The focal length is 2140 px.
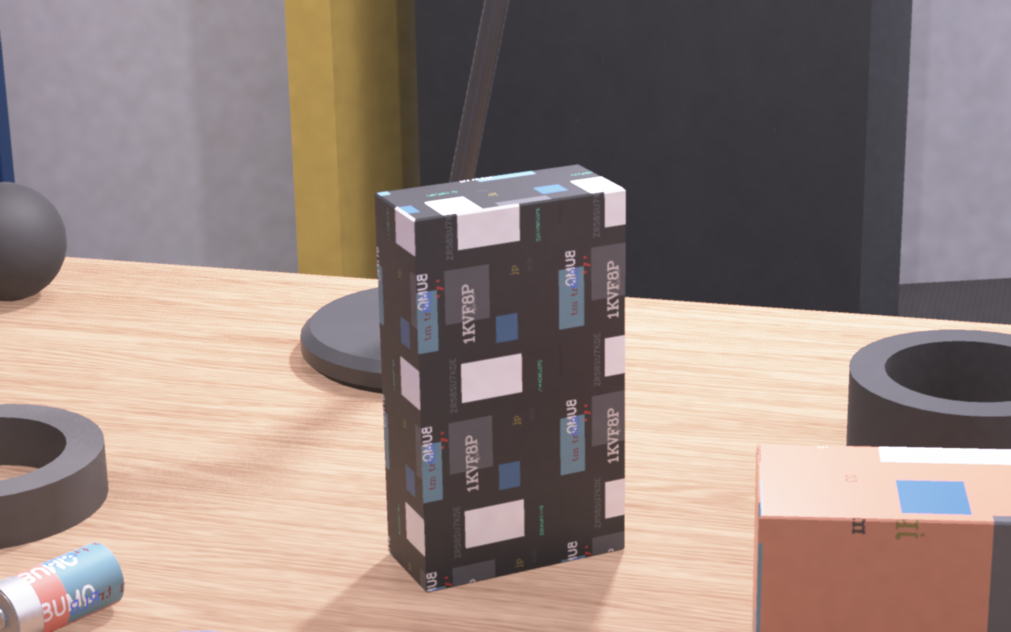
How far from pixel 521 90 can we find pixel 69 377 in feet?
4.904

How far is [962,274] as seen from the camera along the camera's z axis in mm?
3645

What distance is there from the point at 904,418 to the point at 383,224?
24.4 cm

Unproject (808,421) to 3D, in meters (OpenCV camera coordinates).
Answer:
(0.145, 0.050, 1.022)

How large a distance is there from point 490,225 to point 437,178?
179.0 cm

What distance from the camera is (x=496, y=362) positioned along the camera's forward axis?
840 millimetres

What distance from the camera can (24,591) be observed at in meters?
0.814

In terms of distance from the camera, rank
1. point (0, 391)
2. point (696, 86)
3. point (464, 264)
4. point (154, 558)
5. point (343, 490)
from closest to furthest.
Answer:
1. point (464, 264)
2. point (154, 558)
3. point (343, 490)
4. point (0, 391)
5. point (696, 86)

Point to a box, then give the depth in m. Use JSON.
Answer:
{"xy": [502, 373], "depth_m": 0.842}

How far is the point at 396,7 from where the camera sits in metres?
2.724

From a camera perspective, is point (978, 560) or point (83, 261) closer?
point (978, 560)

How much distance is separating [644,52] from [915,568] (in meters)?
1.783

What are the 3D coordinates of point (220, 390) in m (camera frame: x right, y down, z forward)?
(-0.143, 0.037, 1.073)

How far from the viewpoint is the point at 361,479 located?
38.06 inches

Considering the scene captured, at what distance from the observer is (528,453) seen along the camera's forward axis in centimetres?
85.9

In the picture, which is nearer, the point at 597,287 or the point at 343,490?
the point at 597,287

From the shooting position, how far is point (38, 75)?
10.974ft

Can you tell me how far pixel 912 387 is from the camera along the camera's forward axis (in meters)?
0.986
